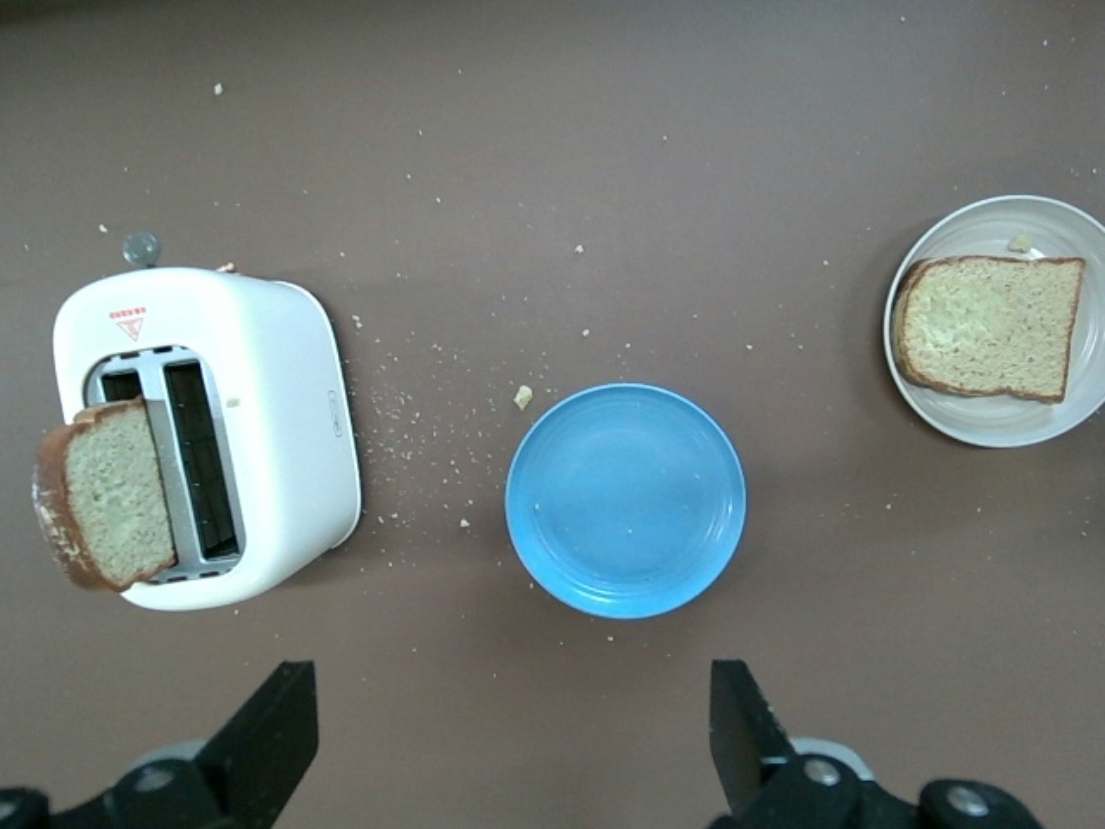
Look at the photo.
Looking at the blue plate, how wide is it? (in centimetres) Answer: 19.9 cm
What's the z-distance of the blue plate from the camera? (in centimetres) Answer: 57.0 cm
